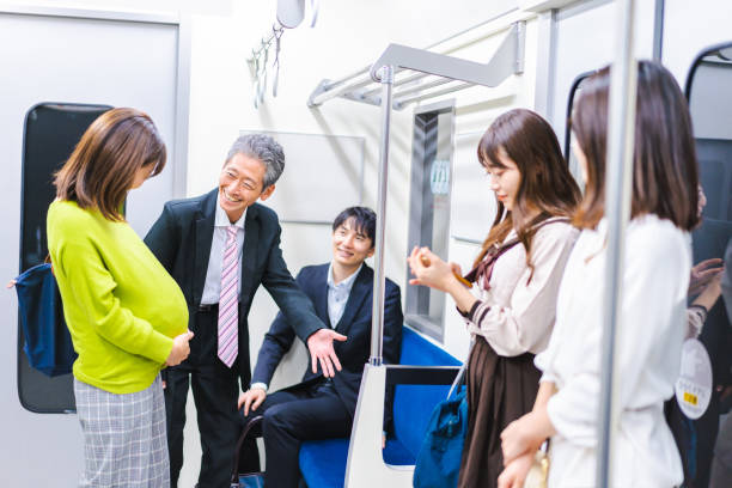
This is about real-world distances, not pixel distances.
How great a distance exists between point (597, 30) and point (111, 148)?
1425 millimetres

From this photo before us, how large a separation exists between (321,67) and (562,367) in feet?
8.51

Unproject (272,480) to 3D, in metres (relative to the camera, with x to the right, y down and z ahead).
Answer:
(-0.38, 0.94, 2.93)

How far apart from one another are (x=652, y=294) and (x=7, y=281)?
312cm

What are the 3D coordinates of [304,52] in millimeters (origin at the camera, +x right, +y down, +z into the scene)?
(-293, -912, 3475)

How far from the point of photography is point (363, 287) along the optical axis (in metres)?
3.17

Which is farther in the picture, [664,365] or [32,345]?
[32,345]

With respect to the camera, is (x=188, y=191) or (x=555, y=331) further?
(x=188, y=191)

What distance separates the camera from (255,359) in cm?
358

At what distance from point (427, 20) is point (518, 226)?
1.82 m

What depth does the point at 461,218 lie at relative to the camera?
9.35ft

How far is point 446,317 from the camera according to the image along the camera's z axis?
295 cm

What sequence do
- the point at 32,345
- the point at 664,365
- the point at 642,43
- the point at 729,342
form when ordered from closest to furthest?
the point at 664,365 → the point at 729,342 → the point at 642,43 → the point at 32,345

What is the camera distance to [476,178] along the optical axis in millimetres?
2732

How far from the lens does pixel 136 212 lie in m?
3.49

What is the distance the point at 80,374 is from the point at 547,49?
5.67ft

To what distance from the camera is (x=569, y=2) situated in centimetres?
219

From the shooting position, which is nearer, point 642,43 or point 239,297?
point 642,43

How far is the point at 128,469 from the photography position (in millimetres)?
2203

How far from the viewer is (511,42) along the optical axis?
242 cm

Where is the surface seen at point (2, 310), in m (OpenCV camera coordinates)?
(-1.68, 0.31, 3.39)

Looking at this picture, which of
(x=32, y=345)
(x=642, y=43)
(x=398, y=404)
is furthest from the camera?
(x=398, y=404)

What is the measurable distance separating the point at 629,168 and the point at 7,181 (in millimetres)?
3078
